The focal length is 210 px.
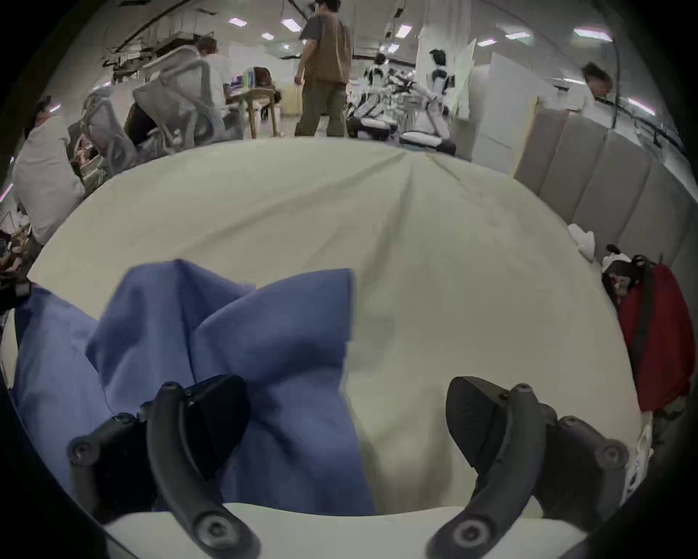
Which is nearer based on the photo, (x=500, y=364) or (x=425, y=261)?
(x=500, y=364)

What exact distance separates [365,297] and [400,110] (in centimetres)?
369.1

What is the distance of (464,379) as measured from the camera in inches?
3.13

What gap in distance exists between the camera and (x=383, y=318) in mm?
129

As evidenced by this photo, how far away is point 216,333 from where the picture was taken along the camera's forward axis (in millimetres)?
93

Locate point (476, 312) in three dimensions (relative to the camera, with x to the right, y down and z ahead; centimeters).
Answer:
(9.7, 2.5, 13.7)

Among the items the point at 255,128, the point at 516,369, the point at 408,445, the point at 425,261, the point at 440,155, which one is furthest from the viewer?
the point at 255,128

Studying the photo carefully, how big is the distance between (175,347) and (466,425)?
0.157 m

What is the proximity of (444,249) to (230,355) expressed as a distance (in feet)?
0.629

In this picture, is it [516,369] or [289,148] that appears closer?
[516,369]

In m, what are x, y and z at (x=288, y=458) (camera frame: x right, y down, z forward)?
(-0.026, 0.078, 0.065)

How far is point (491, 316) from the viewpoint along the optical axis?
0.136 meters

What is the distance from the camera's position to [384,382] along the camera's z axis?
10.1cm

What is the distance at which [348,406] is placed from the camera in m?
0.091

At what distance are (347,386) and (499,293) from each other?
0.499ft

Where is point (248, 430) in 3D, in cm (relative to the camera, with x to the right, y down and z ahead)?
(-4.9, 7.3, 7.5)

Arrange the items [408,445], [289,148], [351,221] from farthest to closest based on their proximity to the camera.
1. [289,148]
2. [351,221]
3. [408,445]

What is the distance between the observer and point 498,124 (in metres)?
1.584

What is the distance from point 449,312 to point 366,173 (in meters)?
0.264

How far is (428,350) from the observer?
0.115 m

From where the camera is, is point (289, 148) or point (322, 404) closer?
point (322, 404)

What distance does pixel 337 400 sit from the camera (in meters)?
0.092

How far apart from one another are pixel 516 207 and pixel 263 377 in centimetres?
49.5
